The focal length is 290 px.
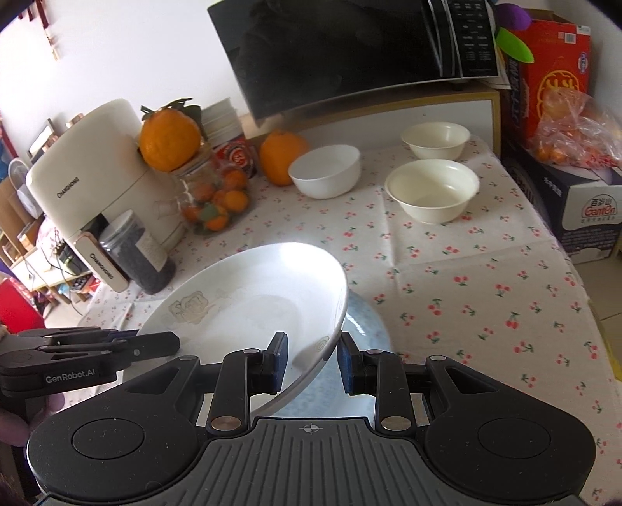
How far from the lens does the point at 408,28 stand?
1.037 ft

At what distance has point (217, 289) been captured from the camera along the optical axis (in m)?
0.201

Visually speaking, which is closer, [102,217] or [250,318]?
[250,318]

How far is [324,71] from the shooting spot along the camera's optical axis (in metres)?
0.389

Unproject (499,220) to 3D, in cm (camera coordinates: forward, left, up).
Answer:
(29.2, -22.4, 5.8)

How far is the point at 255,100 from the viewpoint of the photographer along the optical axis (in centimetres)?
43.0

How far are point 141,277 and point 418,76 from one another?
53.9 cm

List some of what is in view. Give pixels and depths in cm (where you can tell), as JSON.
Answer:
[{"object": "white bowl", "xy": [325, 171]}, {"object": "pale blue-grey plate", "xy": [366, 331]}, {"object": "cream appliance", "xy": [86, 171], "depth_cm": 32.4}]

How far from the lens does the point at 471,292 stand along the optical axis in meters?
0.247

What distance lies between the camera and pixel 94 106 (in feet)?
2.184

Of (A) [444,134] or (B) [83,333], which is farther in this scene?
(A) [444,134]

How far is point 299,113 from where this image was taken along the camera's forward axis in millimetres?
528

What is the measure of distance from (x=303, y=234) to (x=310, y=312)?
9.18 inches

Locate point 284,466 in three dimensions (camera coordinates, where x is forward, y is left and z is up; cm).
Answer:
(4.5, 0.5, -3.6)

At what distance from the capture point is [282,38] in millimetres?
349

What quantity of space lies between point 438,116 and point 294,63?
0.281 meters

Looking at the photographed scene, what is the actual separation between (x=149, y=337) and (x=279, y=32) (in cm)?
45.5

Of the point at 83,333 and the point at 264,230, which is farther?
the point at 264,230
